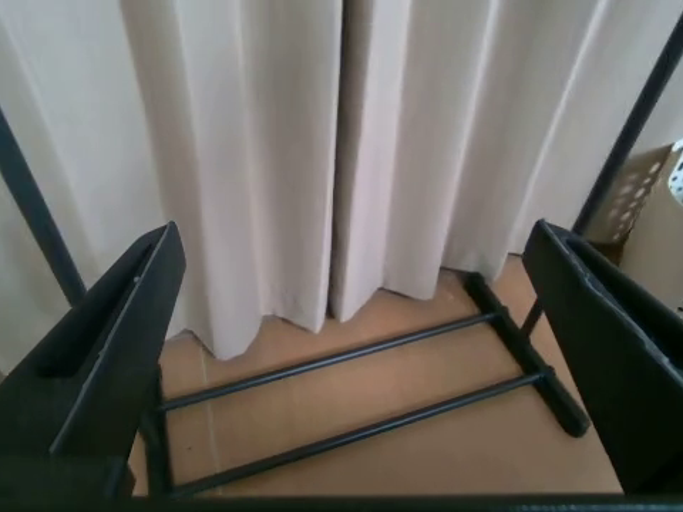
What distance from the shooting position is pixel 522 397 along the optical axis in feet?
3.028

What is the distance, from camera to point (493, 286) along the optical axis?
3.709ft

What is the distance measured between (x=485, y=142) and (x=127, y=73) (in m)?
0.617

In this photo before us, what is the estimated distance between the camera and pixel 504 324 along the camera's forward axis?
3.361 ft

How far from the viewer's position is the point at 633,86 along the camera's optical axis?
0.852 meters

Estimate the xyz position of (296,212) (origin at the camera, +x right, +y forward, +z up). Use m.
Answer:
(-0.075, 0.781, 0.074)

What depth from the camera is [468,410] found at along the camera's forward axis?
35.40 inches

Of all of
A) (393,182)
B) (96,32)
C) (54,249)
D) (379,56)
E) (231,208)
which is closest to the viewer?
(54,249)

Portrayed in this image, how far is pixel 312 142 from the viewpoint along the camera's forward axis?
683mm

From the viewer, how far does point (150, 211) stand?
2.398 ft

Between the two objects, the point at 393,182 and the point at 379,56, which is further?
the point at 393,182

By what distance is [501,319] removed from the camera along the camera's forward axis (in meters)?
1.035

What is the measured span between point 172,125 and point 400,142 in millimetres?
379

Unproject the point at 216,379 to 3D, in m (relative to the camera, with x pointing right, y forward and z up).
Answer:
(-0.246, 0.917, -0.242)

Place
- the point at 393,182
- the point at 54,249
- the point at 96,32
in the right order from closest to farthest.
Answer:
the point at 54,249 → the point at 96,32 → the point at 393,182

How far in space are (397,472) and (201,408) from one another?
375 mm

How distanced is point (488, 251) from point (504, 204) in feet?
0.443

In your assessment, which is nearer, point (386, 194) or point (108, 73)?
point (108, 73)

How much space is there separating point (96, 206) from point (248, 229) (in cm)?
24.2

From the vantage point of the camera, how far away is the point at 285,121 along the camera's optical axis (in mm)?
679

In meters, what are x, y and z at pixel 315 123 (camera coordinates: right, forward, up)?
(-0.037, 0.660, 0.188)

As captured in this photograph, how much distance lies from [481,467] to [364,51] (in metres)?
0.701
